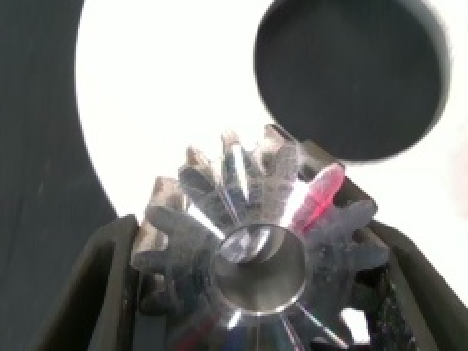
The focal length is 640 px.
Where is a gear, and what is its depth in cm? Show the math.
Position in the image: (253, 255)
Edges: (145, 211), (350, 293)
Size in pixels = √((350 − 145)² + (293 − 211)²) = 221 px
Actual size ≈ 3.7 cm
Depth = focal length × actual size / size in pixels = 640 × 3.7 / 221 = 10.7 cm
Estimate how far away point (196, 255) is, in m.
0.105
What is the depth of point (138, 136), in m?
0.157
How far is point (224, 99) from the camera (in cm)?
15.8
